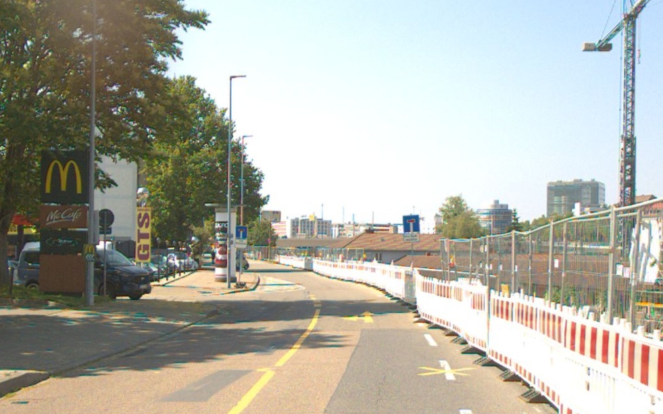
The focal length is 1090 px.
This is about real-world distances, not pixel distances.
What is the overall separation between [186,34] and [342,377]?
26.4 m

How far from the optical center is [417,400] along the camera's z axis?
1190cm

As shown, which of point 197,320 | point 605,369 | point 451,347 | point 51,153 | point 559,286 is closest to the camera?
point 605,369

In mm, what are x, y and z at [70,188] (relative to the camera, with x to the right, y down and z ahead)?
(-8042, -554, 33467)

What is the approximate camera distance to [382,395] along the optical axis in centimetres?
1217

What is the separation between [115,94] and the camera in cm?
3770

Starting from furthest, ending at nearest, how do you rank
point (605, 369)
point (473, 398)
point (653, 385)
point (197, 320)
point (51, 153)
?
point (51, 153) > point (197, 320) > point (473, 398) > point (605, 369) > point (653, 385)

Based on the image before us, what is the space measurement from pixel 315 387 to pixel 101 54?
2444cm

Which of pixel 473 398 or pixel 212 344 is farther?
pixel 212 344

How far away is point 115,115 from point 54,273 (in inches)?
229

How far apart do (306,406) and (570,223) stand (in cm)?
396

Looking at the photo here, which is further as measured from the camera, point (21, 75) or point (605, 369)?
point (21, 75)

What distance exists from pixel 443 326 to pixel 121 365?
10.3 m

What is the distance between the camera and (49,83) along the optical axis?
33.1 metres

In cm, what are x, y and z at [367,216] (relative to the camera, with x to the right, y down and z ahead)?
(130, 32, 3969)

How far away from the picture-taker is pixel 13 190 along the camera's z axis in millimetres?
34703

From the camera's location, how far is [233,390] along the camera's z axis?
12.9 metres

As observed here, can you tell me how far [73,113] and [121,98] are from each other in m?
2.58

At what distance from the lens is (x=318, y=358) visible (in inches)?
672

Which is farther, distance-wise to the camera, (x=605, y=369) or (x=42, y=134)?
(x=42, y=134)

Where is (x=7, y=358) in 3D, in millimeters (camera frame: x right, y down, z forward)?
(-4965, 2209, 16505)

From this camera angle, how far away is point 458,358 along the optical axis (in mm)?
17562

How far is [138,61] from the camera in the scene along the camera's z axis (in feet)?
113
